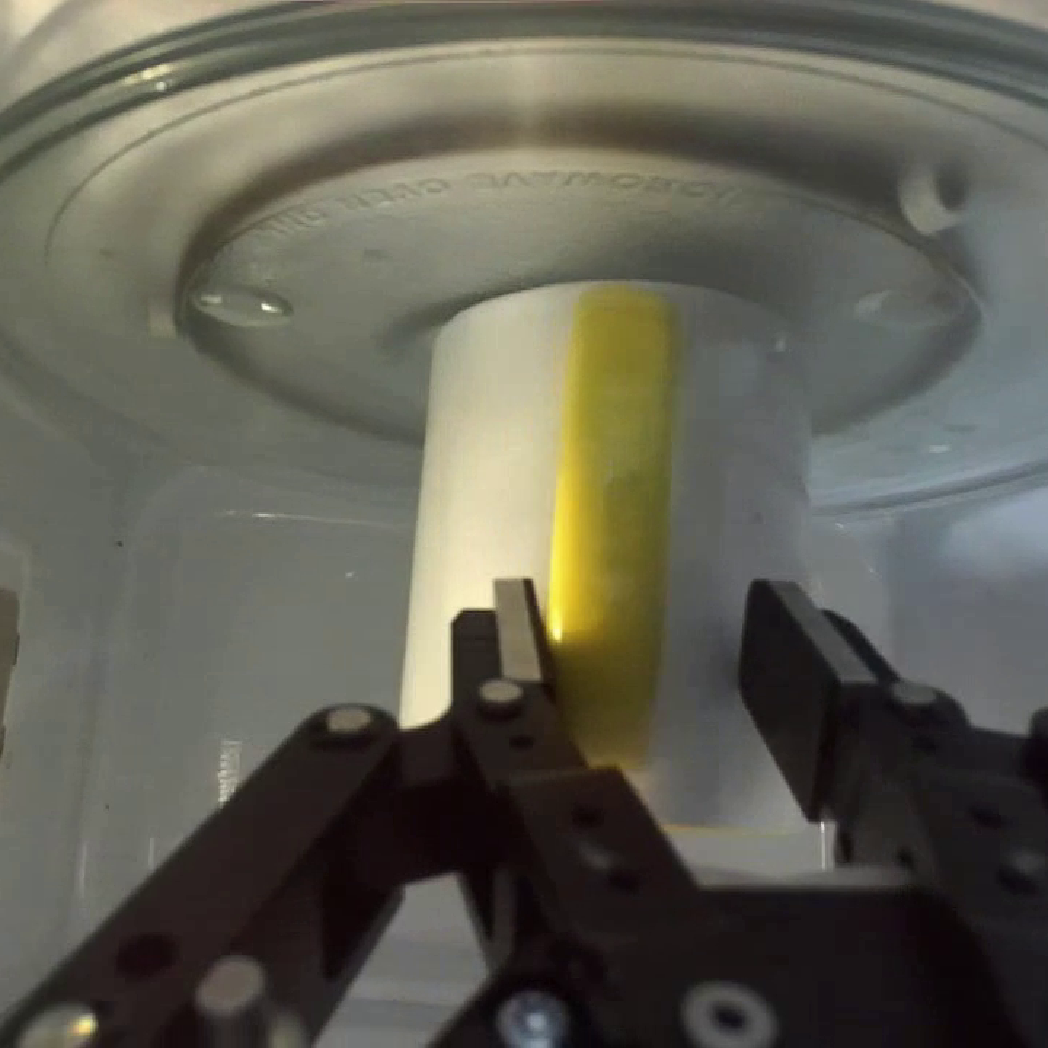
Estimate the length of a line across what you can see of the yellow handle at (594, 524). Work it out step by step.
Physical span ≈ 1.9 cm
Edge pixels: (554, 522), (667, 530)
Span in the image = √((667 − 554)² + (530 − 522)²) = 113 px
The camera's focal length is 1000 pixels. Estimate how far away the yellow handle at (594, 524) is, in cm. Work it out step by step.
Depth = focal length × physical span ÷ span in the image = 1000 × 1.9 ÷ 113 = 16.8 cm
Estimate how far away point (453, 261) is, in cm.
18.9
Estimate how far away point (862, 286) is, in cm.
18.6
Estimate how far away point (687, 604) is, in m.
0.176
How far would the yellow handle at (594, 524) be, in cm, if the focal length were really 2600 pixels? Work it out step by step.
Depth = focal length × physical span ÷ span in the image = 2600 × 1.9 ÷ 113 = 43.7 cm
